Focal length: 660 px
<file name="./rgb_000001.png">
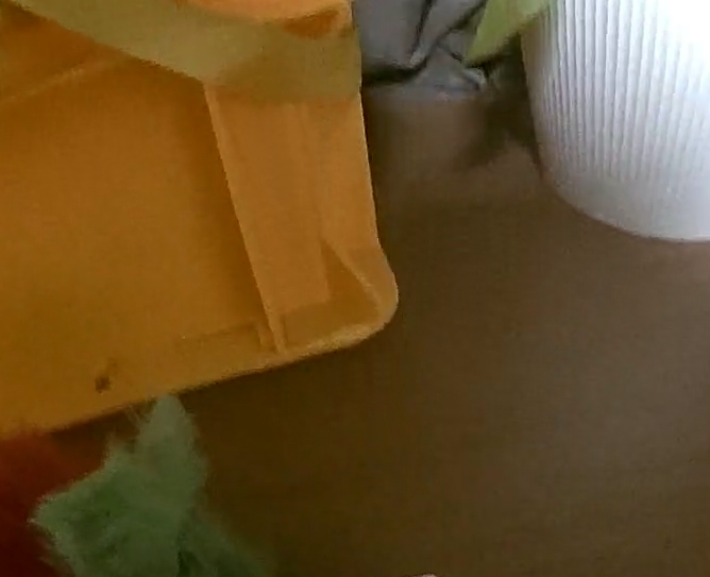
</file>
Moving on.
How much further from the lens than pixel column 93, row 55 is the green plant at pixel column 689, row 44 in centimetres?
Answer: 5.0 cm
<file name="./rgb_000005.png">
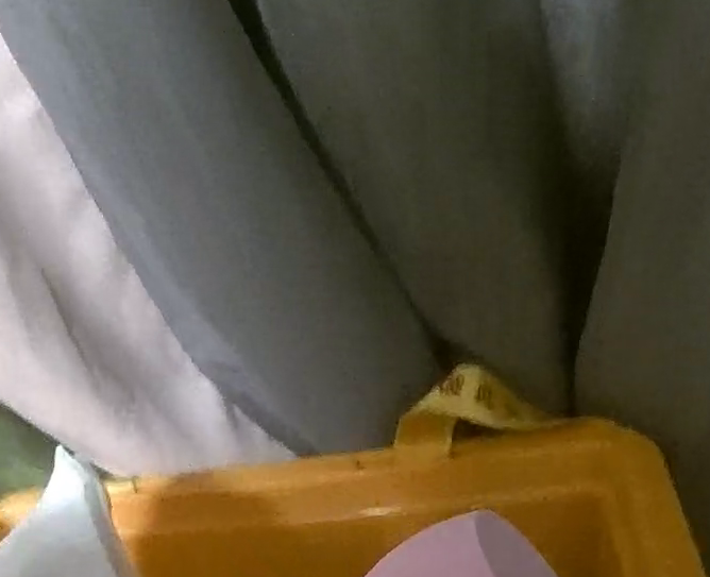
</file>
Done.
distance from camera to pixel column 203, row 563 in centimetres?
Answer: 24.4 cm
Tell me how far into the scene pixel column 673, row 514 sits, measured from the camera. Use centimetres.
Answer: 16.9 cm
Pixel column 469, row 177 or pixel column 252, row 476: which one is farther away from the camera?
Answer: pixel column 252, row 476
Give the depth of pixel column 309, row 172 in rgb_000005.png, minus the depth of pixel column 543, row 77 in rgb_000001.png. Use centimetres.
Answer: -3.2 cm
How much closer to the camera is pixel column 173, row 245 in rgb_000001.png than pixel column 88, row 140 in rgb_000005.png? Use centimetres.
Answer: 2.8 cm
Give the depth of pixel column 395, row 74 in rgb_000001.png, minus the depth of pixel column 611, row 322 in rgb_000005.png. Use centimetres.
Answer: 16.8 cm
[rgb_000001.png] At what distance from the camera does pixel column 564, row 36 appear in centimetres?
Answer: 20.8 cm
